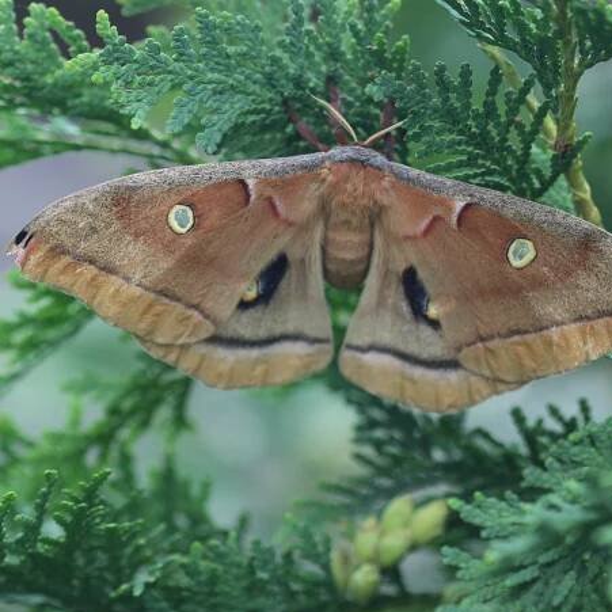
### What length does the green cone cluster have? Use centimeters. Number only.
2.7

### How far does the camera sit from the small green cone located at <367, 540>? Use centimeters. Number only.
32.4

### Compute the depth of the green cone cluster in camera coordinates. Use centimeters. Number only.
32.3

